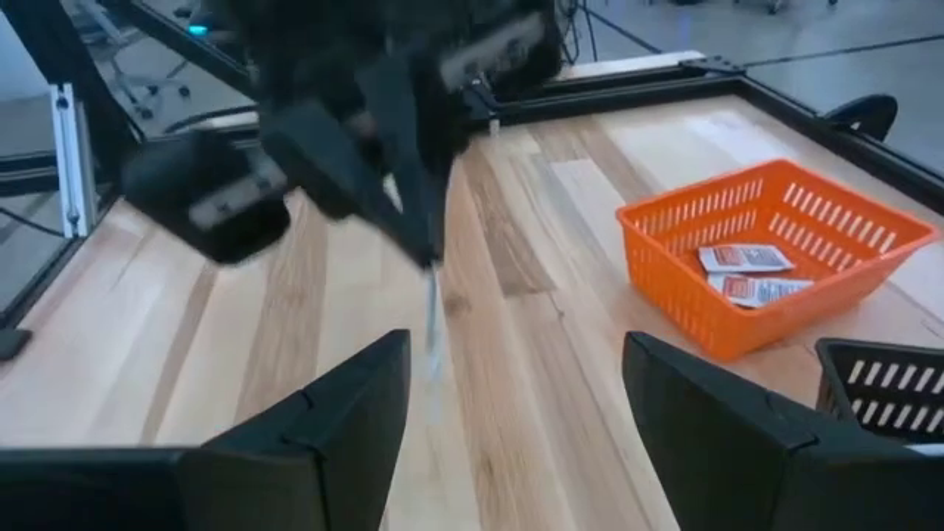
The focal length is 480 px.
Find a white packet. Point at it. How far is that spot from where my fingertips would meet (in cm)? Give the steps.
Where the fingertips would meet: at (522, 349), depth ≈ 10.9 cm
White packet: at (739, 257), depth ≈ 34.8 cm
Ahead = object depth - fingertip depth = 34.8 - 10.9 = 23.9 cm
Right of the fingertips ≈ 18.2 cm
Down from the fingertips ≈ -2.6 cm
Total distance = sqrt(ahead^2 + right^2 + down^2) = sqrt(23.9^2 + 18.2^2 + (-2.6)^2) = 30.2 cm
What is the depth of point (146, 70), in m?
3.26
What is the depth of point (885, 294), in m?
0.32
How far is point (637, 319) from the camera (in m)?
0.32
